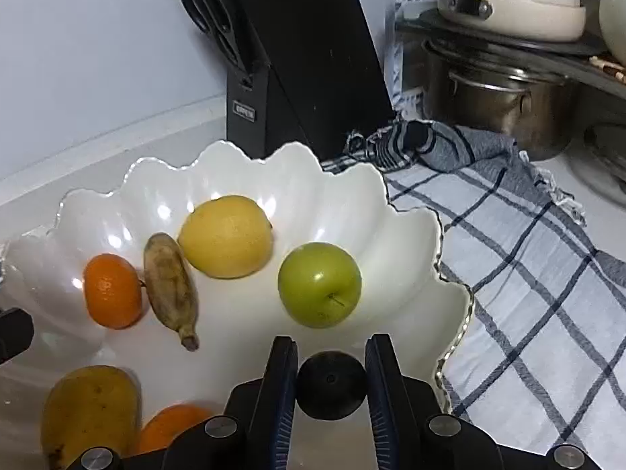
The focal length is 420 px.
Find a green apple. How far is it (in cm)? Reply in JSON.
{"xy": [318, 275], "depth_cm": 22.6}
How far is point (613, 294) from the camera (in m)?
0.24
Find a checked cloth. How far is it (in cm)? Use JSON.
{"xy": [616, 357], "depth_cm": 21.3}
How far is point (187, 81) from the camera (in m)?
0.40
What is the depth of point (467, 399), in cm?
21.1
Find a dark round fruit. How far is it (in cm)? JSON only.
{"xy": [332, 384], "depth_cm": 11.3}
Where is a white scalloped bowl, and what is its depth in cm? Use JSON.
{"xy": [408, 302], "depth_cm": 22.2}
